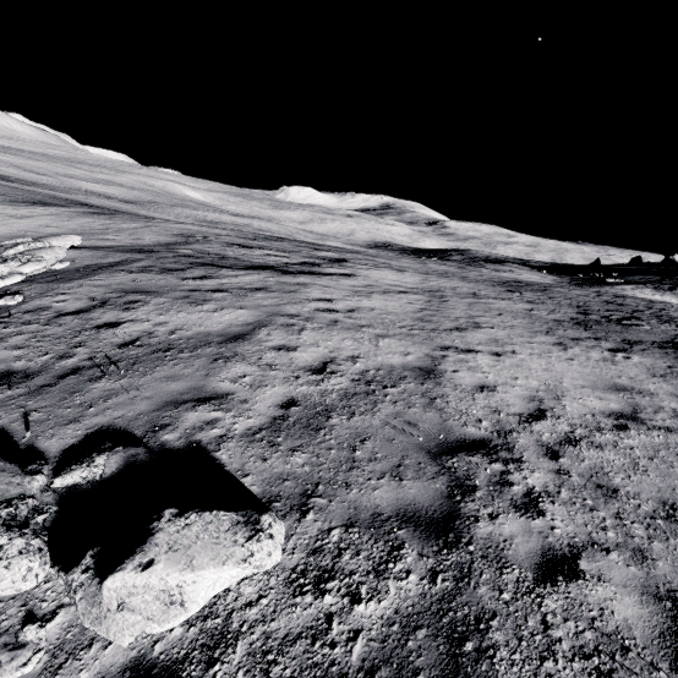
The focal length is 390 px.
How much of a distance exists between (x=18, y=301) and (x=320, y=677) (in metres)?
10.4

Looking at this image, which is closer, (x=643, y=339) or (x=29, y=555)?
(x=29, y=555)

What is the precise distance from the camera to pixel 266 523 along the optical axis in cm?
375

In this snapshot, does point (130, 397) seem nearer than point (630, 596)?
No

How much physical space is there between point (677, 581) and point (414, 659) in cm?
299

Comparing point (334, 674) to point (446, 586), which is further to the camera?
point (446, 586)

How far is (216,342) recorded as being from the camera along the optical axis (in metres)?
8.33

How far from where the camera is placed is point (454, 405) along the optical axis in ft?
22.6

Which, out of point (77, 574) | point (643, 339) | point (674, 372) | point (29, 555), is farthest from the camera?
point (643, 339)

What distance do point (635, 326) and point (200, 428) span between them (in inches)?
708

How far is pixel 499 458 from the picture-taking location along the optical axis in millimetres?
5661

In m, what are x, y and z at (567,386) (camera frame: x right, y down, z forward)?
(4.98, 1.04, 8.74)

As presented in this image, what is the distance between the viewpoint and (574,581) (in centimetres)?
387

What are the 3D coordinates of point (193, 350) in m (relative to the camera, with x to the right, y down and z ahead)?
(-2.99, 0.24, 7.93)

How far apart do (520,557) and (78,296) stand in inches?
429

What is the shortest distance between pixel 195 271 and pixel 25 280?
4775 mm

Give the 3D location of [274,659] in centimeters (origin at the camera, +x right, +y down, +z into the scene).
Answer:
(-53, 259, 313)

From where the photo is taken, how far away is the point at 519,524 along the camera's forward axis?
14.8 feet

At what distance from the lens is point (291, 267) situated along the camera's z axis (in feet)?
54.8

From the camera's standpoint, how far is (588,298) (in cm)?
2394

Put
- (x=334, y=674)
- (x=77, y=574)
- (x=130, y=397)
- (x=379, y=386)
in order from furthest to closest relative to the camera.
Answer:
(x=379, y=386)
(x=130, y=397)
(x=77, y=574)
(x=334, y=674)

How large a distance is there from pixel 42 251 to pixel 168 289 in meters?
5.40

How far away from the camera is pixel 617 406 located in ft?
26.8
